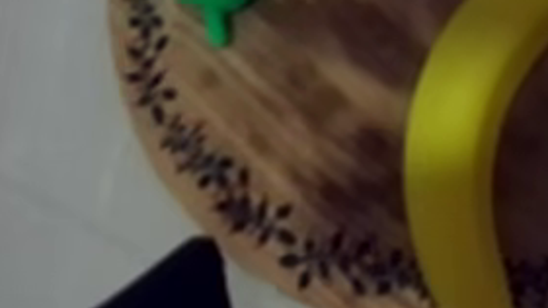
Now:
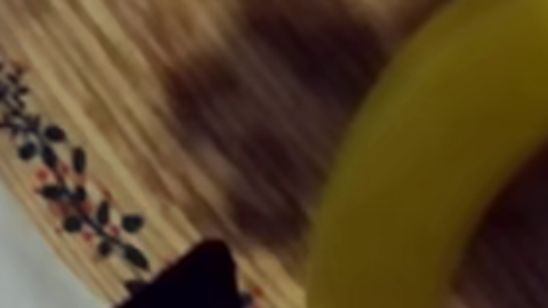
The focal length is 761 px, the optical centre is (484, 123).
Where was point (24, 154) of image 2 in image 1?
[202, 184]
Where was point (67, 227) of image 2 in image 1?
[235, 229]
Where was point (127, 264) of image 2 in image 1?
[280, 244]
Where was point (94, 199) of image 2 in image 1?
[255, 202]
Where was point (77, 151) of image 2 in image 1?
[242, 170]
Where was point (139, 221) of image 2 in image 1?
[288, 208]
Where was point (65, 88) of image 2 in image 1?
[232, 130]
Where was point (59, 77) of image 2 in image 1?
[227, 123]
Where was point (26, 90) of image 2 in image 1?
[203, 138]
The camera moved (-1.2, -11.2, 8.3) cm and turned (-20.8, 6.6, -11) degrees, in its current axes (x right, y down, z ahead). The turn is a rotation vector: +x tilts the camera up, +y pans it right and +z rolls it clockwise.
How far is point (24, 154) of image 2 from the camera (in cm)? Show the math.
In image 1: (202, 184)
Lens distortion: too large to triangulate
Depth ≈ 18.2 cm
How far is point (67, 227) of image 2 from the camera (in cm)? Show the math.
In image 1: (235, 229)
Lens distortion: too large to triangulate
Depth ≈ 18.6 cm
